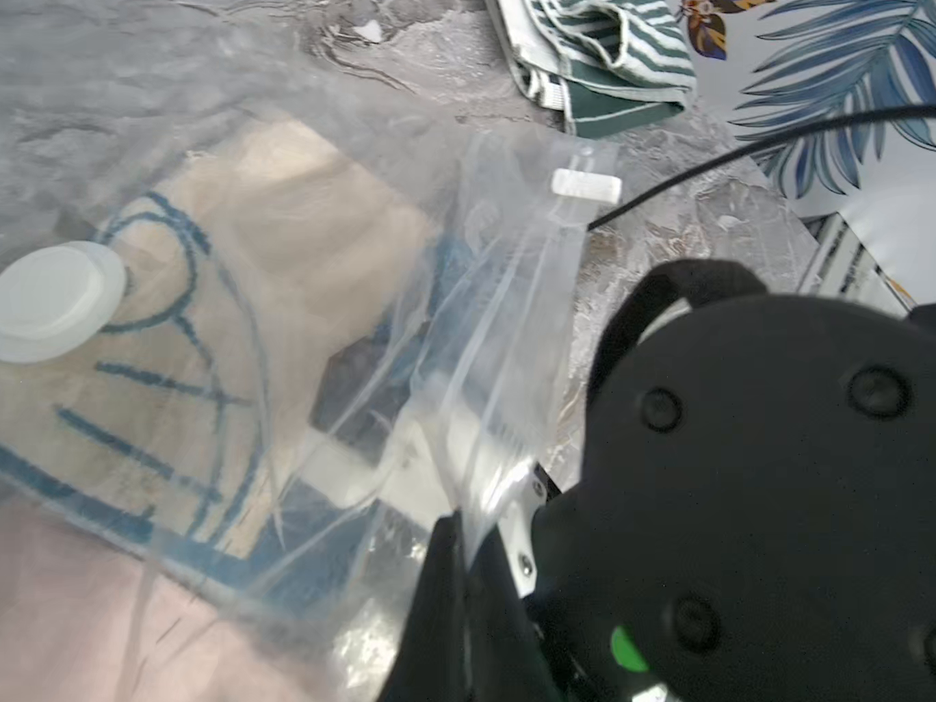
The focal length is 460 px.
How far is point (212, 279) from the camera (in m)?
0.250
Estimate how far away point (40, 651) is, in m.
0.184
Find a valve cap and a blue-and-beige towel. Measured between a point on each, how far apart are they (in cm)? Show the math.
Valve cap: at (50, 302), depth: about 21.3 cm
Blue-and-beige towel: at (249, 268), depth: about 25.9 cm
Offset across the image: about 7.1 cm
Depth offset = 25.9 - 21.3 = 4.6 cm
Total distance = sqrt(offset across the image^2 + depth offset^2) = sqrt(7.1^2 + 4.6^2) = 8.5 cm
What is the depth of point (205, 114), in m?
0.276
